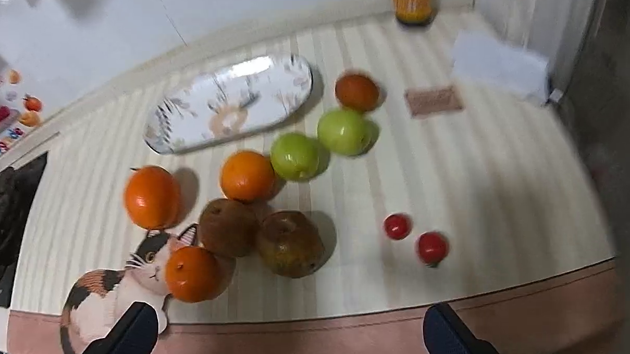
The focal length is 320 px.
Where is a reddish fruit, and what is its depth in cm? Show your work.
Location: (356, 91)
Edge pixels: (335, 83), (381, 99)
Apparent size = √((381 - 335)² + (99 - 83)²) = 49 px
Physical size ≈ 5.8 cm
Distance = focal length × physical size / apparent size = 320 × 5.8 / 49 = 37.9 cm
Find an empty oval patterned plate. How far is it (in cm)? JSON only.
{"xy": [235, 110], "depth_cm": 45.3}
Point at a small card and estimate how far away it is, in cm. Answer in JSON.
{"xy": [434, 100], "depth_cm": 37.0}
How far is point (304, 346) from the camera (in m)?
0.294
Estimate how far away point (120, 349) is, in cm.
8.5
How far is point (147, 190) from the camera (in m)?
0.361
